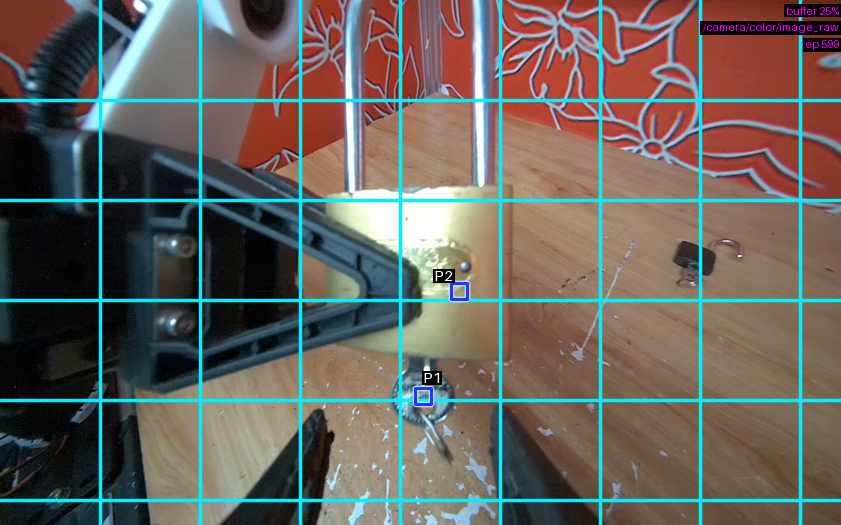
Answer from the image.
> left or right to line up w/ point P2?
right
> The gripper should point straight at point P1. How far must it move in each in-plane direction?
0.2 in right, then 0.3 in up
